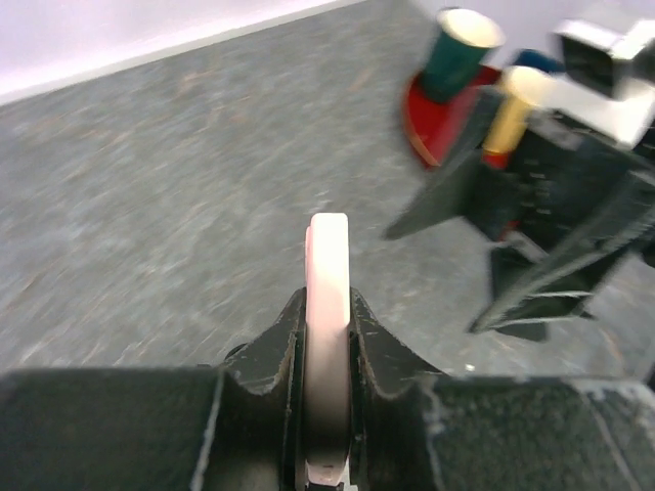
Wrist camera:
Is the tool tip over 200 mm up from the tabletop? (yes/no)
Yes.
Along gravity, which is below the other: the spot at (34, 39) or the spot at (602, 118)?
The spot at (34, 39).
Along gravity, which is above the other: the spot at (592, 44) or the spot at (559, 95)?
The spot at (592, 44).
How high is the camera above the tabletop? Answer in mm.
396 mm.
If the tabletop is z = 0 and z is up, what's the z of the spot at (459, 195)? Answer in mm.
181 mm.
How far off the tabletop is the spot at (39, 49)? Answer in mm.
27 mm.
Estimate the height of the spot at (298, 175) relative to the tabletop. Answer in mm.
0 mm.
